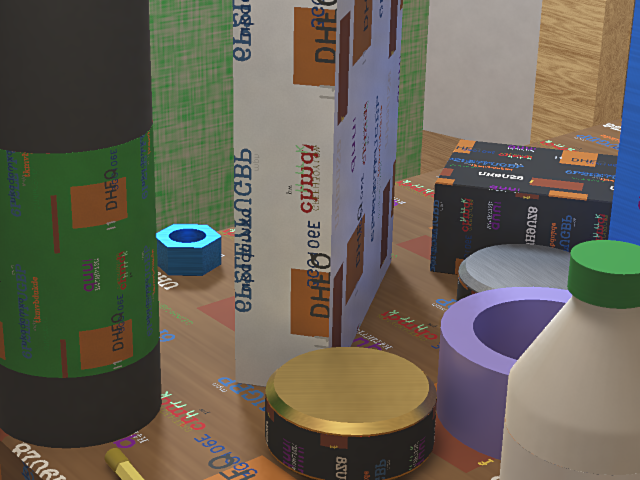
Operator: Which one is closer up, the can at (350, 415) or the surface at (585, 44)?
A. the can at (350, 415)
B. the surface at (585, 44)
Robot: A
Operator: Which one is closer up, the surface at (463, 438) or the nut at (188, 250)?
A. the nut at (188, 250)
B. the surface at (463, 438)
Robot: B
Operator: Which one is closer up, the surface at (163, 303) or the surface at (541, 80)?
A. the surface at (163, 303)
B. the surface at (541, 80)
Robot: A
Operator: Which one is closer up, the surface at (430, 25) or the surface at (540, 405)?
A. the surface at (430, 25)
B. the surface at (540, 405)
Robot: B
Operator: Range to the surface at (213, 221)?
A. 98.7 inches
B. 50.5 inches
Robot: B
